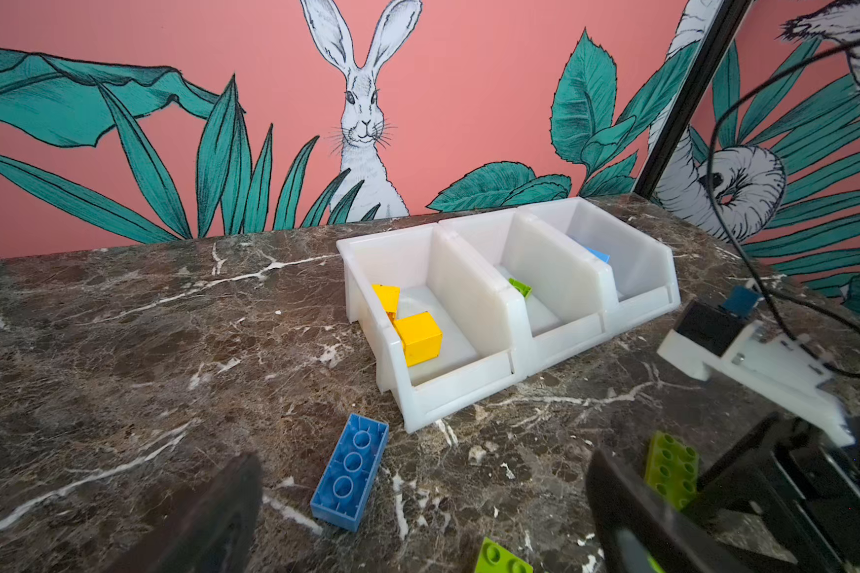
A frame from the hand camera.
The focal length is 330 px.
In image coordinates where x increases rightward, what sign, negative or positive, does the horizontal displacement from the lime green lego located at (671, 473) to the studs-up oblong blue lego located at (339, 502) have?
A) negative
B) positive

A

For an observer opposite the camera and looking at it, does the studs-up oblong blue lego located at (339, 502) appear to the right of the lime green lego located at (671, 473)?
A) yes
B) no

A

